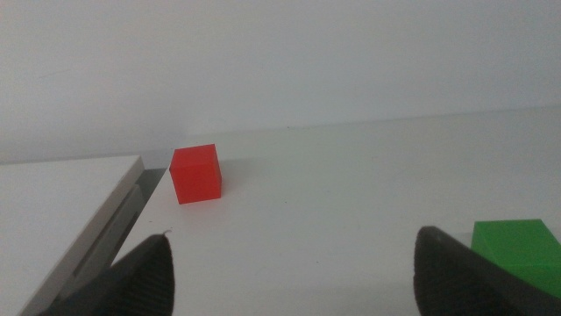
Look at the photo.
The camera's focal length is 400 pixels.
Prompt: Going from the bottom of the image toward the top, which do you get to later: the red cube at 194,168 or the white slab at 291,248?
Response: the red cube

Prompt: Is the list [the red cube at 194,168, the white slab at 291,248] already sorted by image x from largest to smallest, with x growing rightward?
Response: no

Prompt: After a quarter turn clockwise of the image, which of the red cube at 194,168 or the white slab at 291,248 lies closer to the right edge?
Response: the red cube

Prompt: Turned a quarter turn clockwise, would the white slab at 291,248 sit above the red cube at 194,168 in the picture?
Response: no

